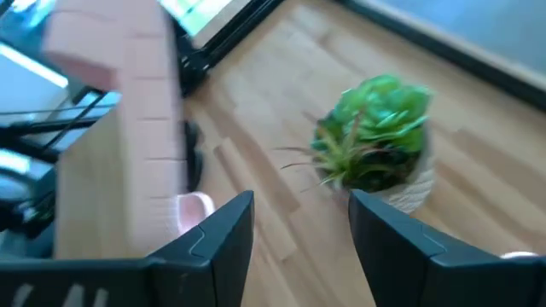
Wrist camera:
What's the approach-axis offset to the plant located at column 374, row 136 from the fingertips? Round it. Reply in plain English. Along where the gripper points, the separation between its tips and the plant located at column 374, row 136 is 16cm.
Based on this wrist cam shot, is the plant located at column 374, row 136 left of where the TCP is now? no
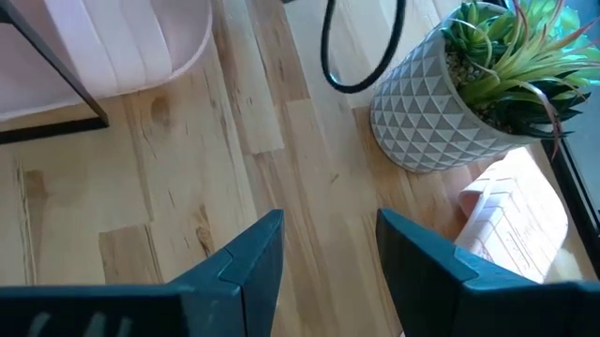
What's the approach-axis offset to the plant located at column 506, row 56 from the fingertips? Round it. Reply in plain English. Along where the gripper points, the separation between its tips and the plant located at column 506, row 56 is 13cm.
Based on this wrist cam shot, is the plant located at column 506, row 56 left of where the TCP is now? no
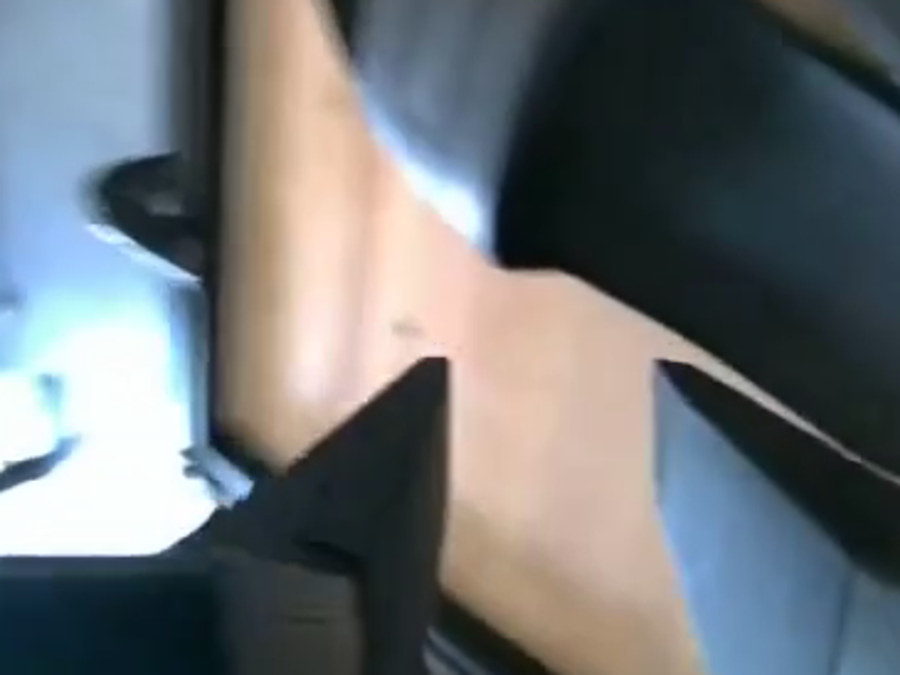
What's the approach-axis offset to the black slide located at column 810, row 232 from the fingertips? Round it. Reply in plain English. Along where the gripper points, the separation between its tips and the black slide located at column 810, row 232 is 11cm.
Based on this wrist cam shot, is the black slide located at column 810, row 232 left of where the TCP is now? no
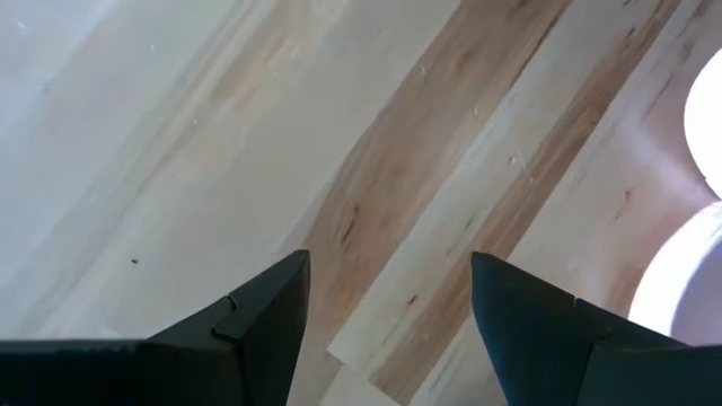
What's the approach-axis offset to the pink slide located at column 688, row 271 from the fingertips? Round it. Reply in plain English. Along where the gripper points, the separation between its tips and the pink slide located at column 688, row 271 is 3cm.
Based on this wrist cam shot, is the pink slide located at column 688, row 271 left of where the TCP is now? no
